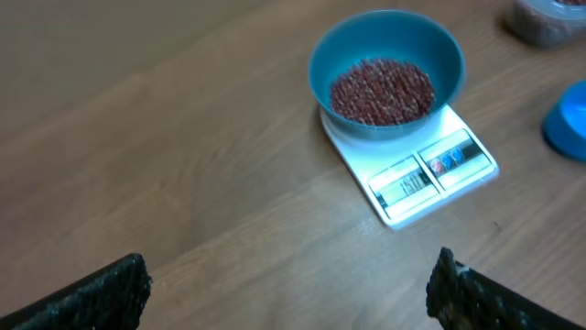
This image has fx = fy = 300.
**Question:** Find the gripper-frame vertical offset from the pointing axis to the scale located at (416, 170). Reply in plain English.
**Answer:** The up/down move of the end effector in its own frame that lines it up with the scale located at (416, 170) is 9.2 cm down.

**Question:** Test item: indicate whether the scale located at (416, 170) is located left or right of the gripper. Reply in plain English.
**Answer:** Aligning the TCP with the scale located at (416, 170) requires a shift to the right.

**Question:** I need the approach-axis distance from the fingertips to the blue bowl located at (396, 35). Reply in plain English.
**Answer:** Measured along the approach axis, the fingertips are short of the blue bowl located at (396, 35) by 34.5 cm.

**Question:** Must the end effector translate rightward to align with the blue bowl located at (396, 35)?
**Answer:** Yes.

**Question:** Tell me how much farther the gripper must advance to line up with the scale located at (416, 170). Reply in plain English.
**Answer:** For the fingertips to be even with the scale located at (416, 170), the arm must advance 25.2 cm.

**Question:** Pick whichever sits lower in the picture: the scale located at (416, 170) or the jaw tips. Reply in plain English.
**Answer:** The jaw tips are lower in the picture.

